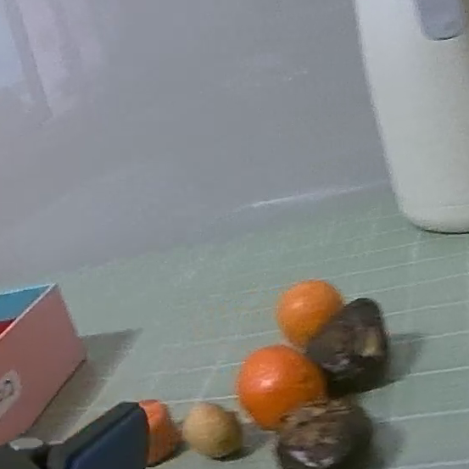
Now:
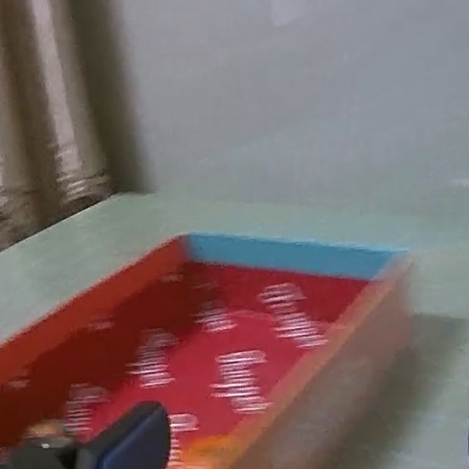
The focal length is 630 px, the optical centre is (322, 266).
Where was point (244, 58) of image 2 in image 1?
out of view
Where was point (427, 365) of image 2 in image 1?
[93, 372]
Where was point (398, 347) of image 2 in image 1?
[65, 362]
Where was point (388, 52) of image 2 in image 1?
[66, 122]
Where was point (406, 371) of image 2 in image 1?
[76, 381]
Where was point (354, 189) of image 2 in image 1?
[70, 250]
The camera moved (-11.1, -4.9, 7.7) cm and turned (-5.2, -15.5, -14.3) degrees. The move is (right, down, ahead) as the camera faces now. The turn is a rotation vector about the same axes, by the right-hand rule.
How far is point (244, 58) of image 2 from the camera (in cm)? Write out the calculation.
Match in image 1: out of view, so can't triangulate
Estimated depth ≈ 66.2 cm
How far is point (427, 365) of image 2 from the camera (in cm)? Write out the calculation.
Match in image 1: (93, 372)
Lens distortion: too large to triangulate
Estimated depth ≈ 35.4 cm
